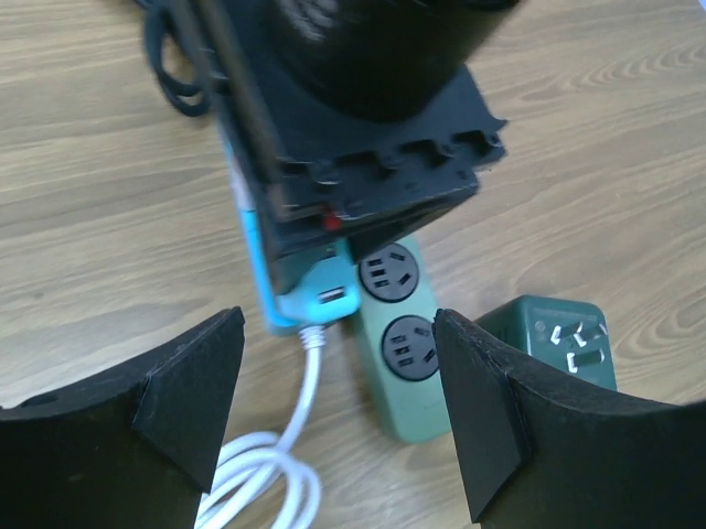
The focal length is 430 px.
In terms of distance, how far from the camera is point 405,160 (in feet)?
0.383

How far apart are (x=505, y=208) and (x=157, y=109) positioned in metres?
0.247

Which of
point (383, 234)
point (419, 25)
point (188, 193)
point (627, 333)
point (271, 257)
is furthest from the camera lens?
point (627, 333)

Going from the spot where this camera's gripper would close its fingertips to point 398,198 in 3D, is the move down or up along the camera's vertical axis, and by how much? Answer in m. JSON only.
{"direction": "up", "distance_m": 0.035}

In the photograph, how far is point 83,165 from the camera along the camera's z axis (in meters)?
0.252

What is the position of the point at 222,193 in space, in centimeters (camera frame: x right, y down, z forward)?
(-8.3, -4.8, 26.8)

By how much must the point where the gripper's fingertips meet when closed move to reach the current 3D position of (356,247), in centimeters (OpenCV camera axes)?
(0.6, -2.6, 2.7)

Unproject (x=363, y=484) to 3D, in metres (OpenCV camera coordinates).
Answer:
(0.004, 0.118, 0.237)

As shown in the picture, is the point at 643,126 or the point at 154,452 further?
the point at 643,126

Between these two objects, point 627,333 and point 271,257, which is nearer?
point 271,257

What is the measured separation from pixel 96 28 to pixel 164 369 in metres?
0.291

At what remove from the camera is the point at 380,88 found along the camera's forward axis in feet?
0.329

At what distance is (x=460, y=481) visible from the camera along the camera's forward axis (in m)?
0.250

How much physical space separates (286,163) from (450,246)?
0.694ft

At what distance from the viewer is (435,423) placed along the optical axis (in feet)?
0.739

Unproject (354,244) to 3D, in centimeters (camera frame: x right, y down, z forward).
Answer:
(-0.1, -1.1, 17.7)

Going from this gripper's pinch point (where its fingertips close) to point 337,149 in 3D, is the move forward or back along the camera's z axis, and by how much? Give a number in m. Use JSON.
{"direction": "back", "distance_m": 0.045}

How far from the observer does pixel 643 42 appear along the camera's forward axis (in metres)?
0.413

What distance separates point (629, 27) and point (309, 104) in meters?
0.460

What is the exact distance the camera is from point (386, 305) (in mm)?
239

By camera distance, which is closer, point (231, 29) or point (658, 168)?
point (231, 29)

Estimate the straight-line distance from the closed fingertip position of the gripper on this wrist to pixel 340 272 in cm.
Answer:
4.0

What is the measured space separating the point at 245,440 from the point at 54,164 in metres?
0.192

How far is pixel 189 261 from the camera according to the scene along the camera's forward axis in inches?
9.86

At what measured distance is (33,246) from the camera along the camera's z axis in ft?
0.765

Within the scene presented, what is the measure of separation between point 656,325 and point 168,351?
1.124 ft

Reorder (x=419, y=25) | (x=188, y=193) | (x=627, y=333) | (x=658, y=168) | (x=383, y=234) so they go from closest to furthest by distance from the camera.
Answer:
(x=419, y=25) → (x=383, y=234) → (x=188, y=193) → (x=627, y=333) → (x=658, y=168)
